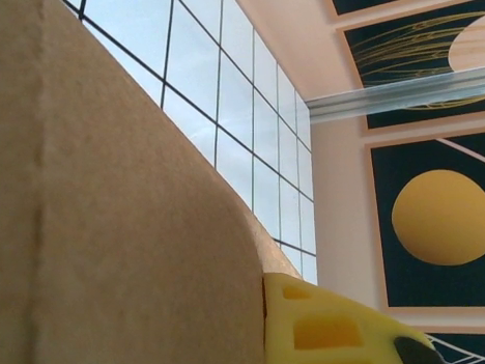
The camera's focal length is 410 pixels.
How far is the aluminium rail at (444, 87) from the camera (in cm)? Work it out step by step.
True size ≈ 5.7 cm
Edges: (442, 74), (447, 101)
Apparent size = √((447 - 442)² + (101 - 74)²) = 27 px
Distance from the camera = focal length · true size / apparent size = 410 · 5.7 / 27 = 86.6 cm
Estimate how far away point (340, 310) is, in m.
0.073
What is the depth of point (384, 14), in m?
0.641
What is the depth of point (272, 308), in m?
0.073
